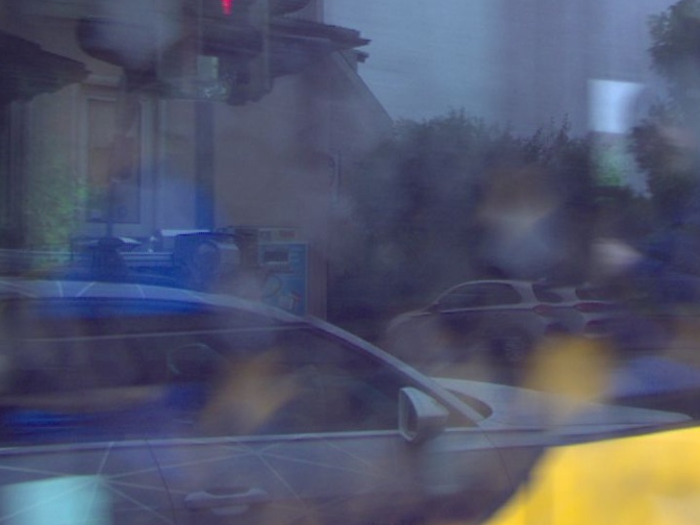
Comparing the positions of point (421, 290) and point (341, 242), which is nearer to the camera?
point (421, 290)

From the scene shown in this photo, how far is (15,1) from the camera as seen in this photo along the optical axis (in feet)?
4.51

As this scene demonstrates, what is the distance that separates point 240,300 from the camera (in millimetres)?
2002

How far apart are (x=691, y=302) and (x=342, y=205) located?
89 centimetres

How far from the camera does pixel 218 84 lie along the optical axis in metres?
1.51

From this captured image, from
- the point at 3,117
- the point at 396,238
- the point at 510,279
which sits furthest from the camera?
the point at 396,238

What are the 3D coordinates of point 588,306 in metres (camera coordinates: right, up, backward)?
(0.48, -0.09, -2.05)

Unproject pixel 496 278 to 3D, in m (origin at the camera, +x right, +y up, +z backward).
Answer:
(0.31, -0.03, -2.14)

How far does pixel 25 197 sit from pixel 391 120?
34.9 inches

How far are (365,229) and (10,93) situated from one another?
814 millimetres

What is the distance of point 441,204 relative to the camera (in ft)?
6.14

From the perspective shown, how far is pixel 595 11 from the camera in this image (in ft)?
6.39

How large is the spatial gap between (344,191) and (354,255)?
16cm

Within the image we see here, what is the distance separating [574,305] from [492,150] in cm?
39

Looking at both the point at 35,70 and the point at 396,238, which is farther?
the point at 396,238

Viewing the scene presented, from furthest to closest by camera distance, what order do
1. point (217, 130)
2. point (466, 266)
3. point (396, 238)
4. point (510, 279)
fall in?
point (396, 238)
point (510, 279)
point (466, 266)
point (217, 130)

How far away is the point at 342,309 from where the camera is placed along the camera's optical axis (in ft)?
6.65

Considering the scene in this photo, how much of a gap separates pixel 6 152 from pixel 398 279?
0.77 m

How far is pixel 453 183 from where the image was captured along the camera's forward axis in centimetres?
200

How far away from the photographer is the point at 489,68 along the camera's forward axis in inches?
76.5

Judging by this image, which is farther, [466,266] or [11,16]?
[466,266]

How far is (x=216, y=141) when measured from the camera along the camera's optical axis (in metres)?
1.51

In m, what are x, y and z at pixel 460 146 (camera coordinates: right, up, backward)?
(0.21, 0.21, -1.93)
